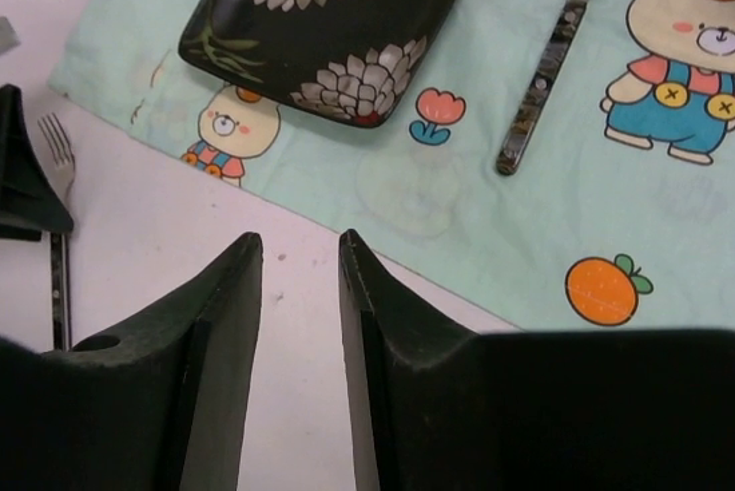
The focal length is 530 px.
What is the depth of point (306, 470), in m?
0.314
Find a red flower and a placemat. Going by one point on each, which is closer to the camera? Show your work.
Red flower: pixel (441, 109), depth ≈ 33.7 cm
Placemat: pixel (599, 237), depth ≈ 28.2 cm
Compare the depths: 28.2 < 33.7
Closer to the camera: placemat
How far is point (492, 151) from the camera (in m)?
0.317
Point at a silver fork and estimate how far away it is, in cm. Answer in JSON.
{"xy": [55, 135], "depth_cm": 47.7}
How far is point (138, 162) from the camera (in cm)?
43.0
